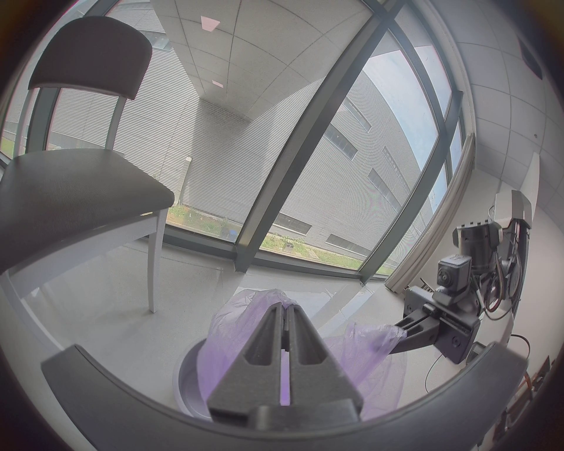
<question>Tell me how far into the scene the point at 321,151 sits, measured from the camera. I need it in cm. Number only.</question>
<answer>79.0</answer>
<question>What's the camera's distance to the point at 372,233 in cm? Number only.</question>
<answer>132.4</answer>
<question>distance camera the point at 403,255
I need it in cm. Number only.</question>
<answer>185.0</answer>
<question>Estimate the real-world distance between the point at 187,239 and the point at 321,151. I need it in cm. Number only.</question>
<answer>86.5</answer>
